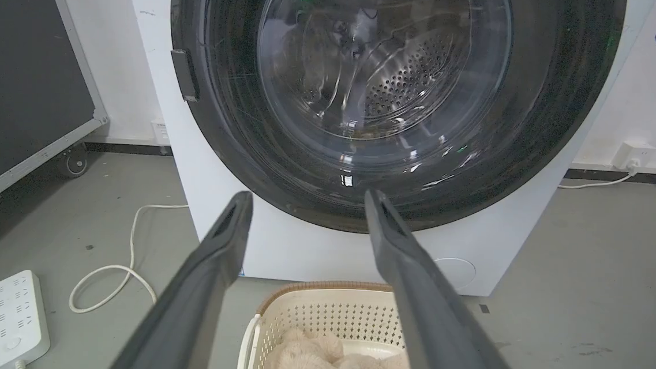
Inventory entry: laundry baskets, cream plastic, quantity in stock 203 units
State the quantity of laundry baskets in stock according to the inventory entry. 203 units
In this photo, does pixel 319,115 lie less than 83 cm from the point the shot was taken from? Yes.
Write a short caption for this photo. Gripper facing a front-loading washer
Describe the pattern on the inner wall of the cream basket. It has rows of small holes.
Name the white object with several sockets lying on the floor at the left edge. A power strip
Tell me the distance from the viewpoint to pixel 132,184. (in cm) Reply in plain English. Depth: 92.2 cm.
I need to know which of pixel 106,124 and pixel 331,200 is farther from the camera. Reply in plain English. Pixel 106,124 lies farther out.
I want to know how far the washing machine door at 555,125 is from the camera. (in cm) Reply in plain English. Roughly 32.7 cm from the viewpoint.
